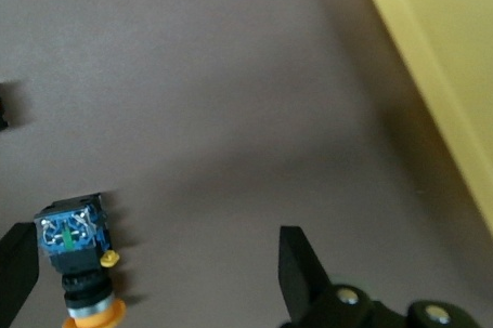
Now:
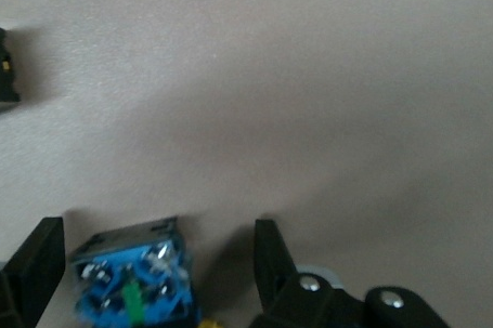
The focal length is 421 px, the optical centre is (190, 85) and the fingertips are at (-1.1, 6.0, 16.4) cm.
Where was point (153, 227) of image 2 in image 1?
[82, 199]
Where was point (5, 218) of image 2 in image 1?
[3, 191]
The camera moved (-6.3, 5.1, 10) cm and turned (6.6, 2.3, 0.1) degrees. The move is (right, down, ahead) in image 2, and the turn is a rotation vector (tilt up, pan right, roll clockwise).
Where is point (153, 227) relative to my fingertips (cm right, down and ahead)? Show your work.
Match in image 1: (82, 199)
Lens distortion: small
Corrected for the turn = (82, 199) rotated by (-6.6, -2.3, -0.1) degrees = (59, 255)
Shift in x = 59 − 153 = -94 px
Pixels from centre = 59 − 190 = -131 px
Depth = (focal length × move right − pixels from centre × move ahead) ÷ shift = (421 × (-6.3) − (-131) × 10) ÷ (-94) = (-2652.3 − (-1310)) ÷ (-94) = -1342.3 ÷ (-94) = 14.3 cm
Right of the camera = (x − centre x) × depth ÷ focal length = (153 − 190) × 14.3 ÷ 421 = -1.3 cm
Down from the camera = (y − centre y) × depth ÷ focal length = (227 − 85) × 14.3 ÷ 421 = 4.8 cm
From the fingertips = (right, down, depth) − fingertips = (-1.3, 4.8, 14.3) − (-1.1, 6.0, 16.4) = (-0.2, -1.2, -2.1) cm
Between the fingers? maybe
